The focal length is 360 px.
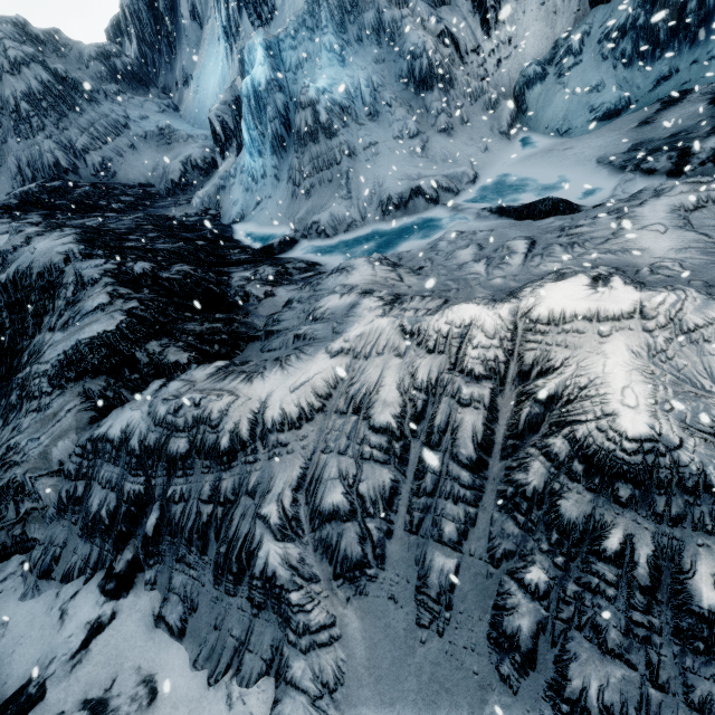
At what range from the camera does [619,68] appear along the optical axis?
927 centimetres

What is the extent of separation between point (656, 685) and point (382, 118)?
1194cm

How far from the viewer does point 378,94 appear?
10.2 metres

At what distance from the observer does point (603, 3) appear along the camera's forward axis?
31.7 ft

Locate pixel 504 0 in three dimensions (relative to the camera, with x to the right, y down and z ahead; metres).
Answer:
(4.31, -10.46, 10.48)

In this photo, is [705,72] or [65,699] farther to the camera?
[705,72]

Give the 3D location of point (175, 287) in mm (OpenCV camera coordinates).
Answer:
(-3366, -1295, 6629)

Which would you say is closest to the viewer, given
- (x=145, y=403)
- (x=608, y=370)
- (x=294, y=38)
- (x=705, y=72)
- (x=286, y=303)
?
(x=608, y=370)

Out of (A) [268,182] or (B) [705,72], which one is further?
(A) [268,182]

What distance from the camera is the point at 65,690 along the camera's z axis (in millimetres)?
3412

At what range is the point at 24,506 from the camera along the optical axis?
195 inches

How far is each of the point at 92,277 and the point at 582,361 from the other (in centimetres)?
744

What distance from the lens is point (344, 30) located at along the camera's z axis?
402 inches

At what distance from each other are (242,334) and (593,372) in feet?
17.4

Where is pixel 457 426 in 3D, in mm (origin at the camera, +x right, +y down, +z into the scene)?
(884, 608, 3162)

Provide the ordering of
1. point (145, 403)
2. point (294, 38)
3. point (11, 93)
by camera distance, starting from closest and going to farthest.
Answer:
point (145, 403) → point (294, 38) → point (11, 93)

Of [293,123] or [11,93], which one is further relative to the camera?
[11,93]

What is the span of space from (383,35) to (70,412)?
12.3 meters

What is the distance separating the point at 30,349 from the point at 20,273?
5.53ft

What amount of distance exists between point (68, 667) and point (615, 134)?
1303 cm

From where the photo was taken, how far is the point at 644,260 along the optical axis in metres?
4.17

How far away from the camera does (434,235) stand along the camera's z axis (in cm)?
816

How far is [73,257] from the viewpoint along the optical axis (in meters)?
6.68
